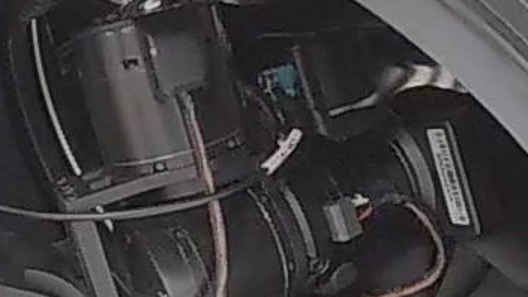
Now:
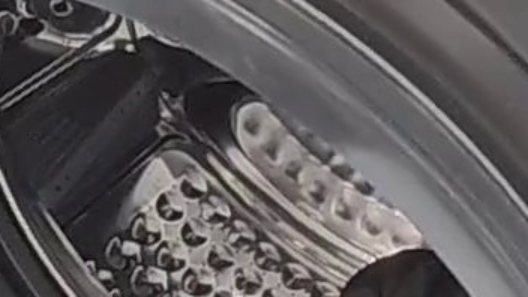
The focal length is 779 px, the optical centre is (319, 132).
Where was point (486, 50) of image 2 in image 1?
out of view
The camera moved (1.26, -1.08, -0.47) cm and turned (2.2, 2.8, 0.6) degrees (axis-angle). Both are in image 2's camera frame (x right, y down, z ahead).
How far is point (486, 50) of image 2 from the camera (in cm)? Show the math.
Match in image 1: out of view, so can't triangulate
Estimated depth: about 13.2 cm
